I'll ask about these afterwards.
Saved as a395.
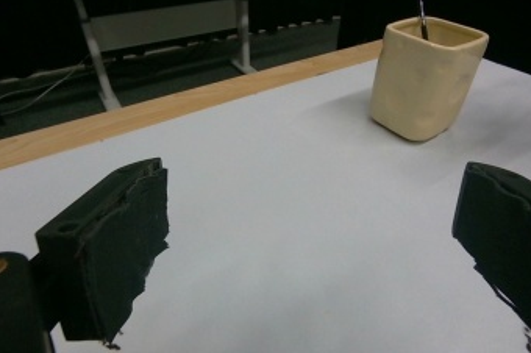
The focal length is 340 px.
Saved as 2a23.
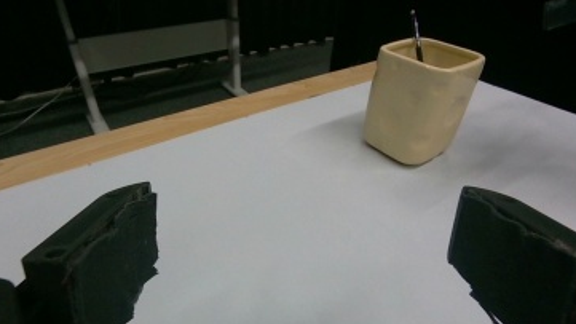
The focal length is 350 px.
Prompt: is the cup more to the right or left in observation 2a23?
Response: Right

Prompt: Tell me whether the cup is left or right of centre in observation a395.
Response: Right

